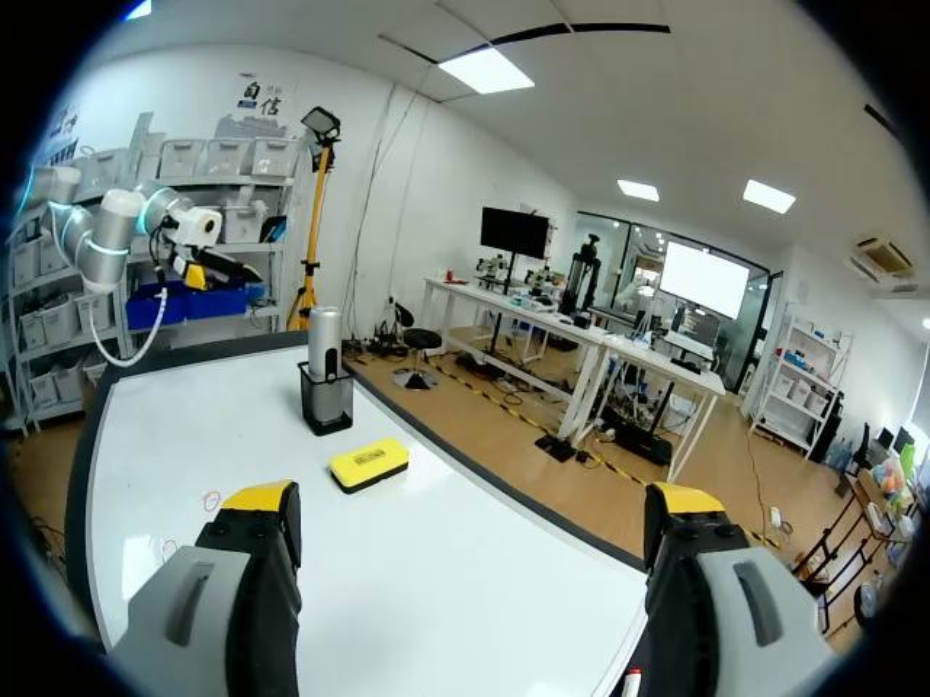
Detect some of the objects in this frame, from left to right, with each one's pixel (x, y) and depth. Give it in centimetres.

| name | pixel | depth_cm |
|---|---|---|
| white storage bin | [272, 156] | 118.1 |
| black mesh pen holder | [326, 404] | 42.6 |
| yellow whiteboard eraser | [359, 469] | 35.7 |
| black stool | [419, 340] | 218.4 |
| black monitor | [523, 234] | 235.9 |
| white projection screen | [705, 279] | 151.6 |

